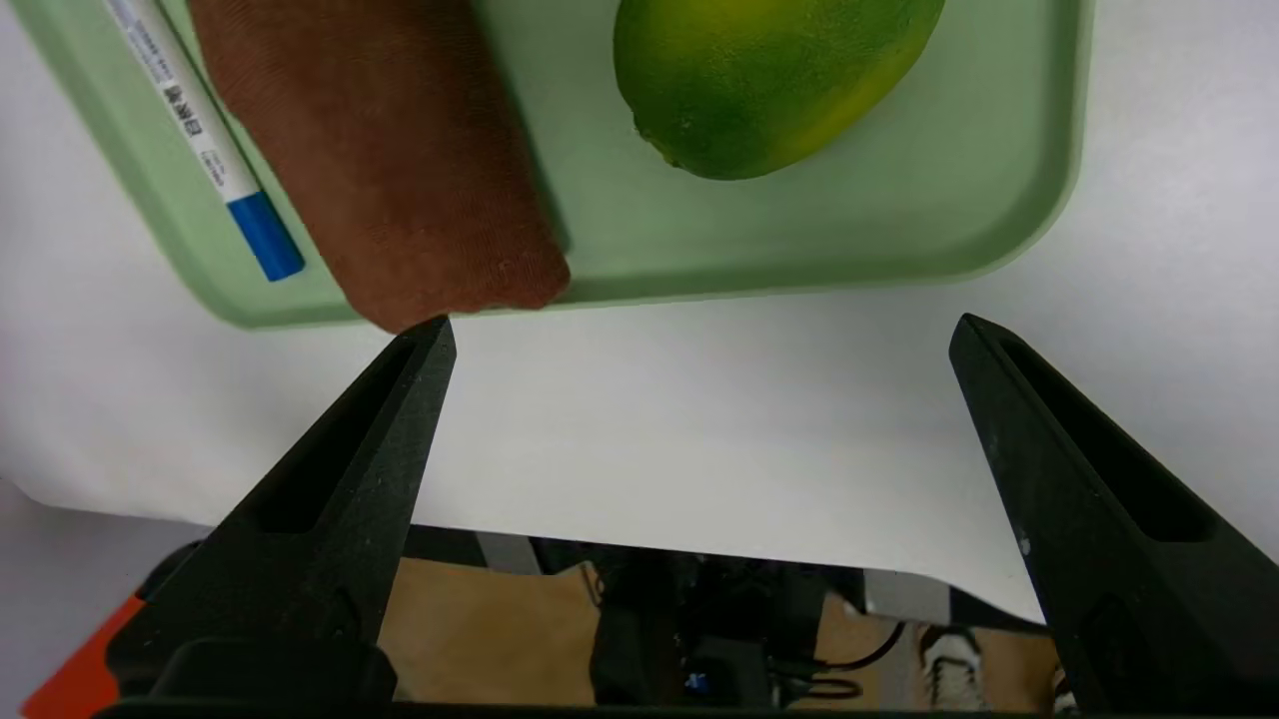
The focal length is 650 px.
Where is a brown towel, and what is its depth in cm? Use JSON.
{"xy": [357, 83], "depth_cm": 18.4}
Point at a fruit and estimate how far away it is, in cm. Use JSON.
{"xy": [752, 76], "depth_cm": 13.7}
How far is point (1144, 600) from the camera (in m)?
0.068
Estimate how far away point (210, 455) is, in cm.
43.0
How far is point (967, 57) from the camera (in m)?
0.173
